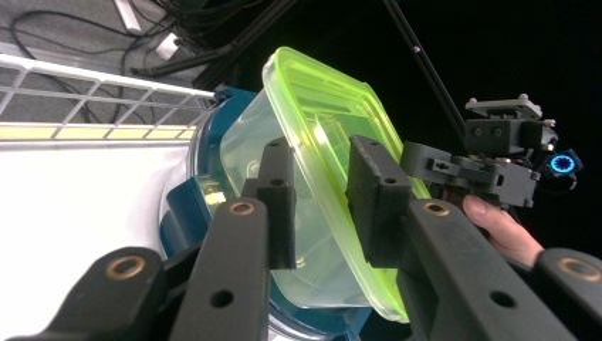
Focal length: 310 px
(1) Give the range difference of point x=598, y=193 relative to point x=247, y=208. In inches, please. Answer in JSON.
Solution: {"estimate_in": 35.3}
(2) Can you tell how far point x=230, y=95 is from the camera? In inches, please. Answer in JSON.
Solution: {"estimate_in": 7.2}
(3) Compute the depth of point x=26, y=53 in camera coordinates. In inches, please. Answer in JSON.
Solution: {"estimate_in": 40.3}
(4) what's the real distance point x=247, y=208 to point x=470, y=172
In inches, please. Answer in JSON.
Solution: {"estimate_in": 7.7}
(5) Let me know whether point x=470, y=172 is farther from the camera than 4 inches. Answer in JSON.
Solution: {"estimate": true}
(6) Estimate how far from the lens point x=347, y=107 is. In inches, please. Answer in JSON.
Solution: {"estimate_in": 8.7}
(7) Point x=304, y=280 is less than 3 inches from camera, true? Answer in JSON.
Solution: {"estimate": false}
